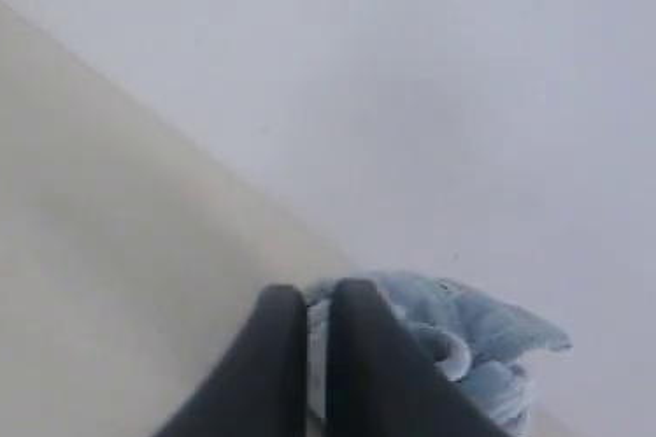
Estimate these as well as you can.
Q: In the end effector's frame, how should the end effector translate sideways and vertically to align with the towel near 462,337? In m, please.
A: It's 0.091 m right and 0.231 m down.
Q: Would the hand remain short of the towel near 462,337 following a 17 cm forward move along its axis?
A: yep
